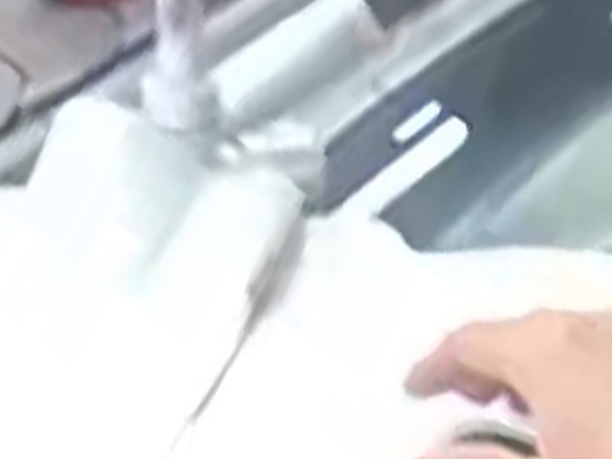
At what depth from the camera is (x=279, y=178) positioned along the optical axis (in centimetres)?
72.8

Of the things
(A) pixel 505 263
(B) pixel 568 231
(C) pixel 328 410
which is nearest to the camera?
(C) pixel 328 410

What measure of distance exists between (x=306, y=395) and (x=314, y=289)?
2.77 inches

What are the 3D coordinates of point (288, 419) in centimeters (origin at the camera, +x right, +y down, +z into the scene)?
(-0.7, 7.4, 63.5)

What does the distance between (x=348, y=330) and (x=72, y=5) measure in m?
0.384

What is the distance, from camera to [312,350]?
0.666 m

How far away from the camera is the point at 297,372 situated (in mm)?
657

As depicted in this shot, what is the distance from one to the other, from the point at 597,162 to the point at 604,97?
138 mm

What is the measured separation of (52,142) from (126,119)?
1.45 inches

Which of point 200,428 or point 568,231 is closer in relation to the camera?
point 200,428

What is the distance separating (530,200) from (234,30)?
203 millimetres

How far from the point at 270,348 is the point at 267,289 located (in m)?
0.032

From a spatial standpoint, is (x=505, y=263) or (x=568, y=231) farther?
(x=568, y=231)

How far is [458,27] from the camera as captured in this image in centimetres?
97.9

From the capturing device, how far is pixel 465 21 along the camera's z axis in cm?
97.5

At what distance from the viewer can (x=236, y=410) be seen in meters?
0.649

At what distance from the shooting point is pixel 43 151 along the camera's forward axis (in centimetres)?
73.3

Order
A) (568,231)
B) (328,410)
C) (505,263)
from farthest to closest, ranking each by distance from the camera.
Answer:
(568,231)
(505,263)
(328,410)

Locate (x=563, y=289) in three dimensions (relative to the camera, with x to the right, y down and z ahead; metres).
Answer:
(0.111, 0.026, 0.688)

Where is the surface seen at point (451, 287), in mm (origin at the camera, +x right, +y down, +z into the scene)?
(61, 24, 675)

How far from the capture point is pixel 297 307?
0.693 m

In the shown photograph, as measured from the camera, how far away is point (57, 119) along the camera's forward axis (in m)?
0.726
